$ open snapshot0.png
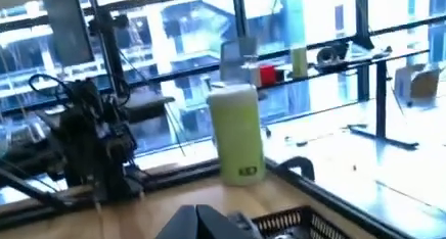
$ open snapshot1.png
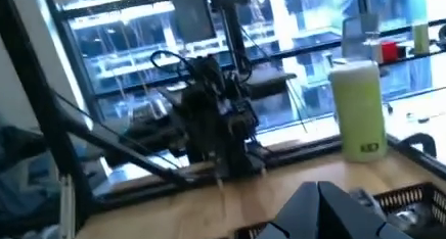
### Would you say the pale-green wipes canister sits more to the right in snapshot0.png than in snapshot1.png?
no

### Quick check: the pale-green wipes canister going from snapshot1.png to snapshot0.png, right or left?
left

